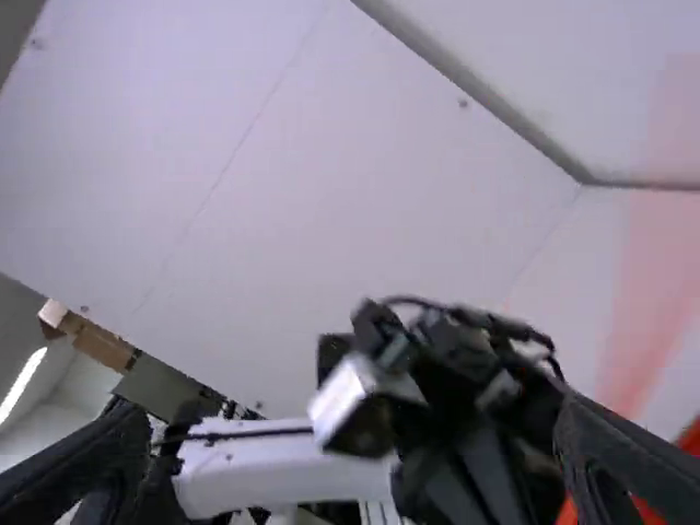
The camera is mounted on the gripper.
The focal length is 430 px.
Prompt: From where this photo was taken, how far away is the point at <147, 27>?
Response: 721 mm

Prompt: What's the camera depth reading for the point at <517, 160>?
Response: 837 mm

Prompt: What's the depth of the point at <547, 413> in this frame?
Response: 203 mm

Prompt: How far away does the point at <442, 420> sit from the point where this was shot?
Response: 216 mm

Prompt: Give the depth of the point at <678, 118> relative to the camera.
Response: 530 mm

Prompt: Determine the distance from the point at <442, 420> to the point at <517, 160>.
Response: 740 mm

